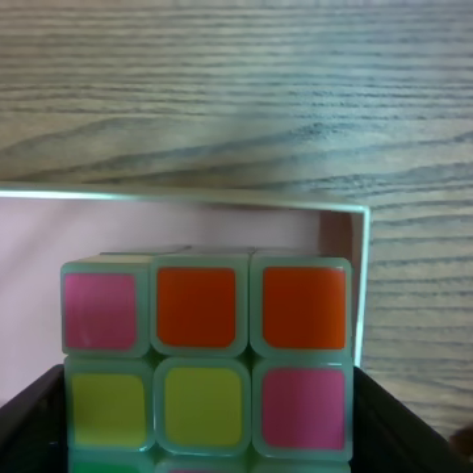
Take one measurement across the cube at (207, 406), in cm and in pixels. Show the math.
Actual size: about 1.8 cm
Opposite edges: (155, 406), (250, 406)
Apparent size = 250 - 155 = 95 px
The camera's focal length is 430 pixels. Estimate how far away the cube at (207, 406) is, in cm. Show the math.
Depth = focal length * actual size / apparent size = 430 * 1.8 / 95 = 8.1 cm
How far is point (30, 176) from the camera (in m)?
0.224
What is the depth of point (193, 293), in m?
0.082
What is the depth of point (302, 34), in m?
0.195
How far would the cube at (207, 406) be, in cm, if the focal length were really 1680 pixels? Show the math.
Depth = focal length * actual size / apparent size = 1680 * 1.8 / 95 = 31.8 cm
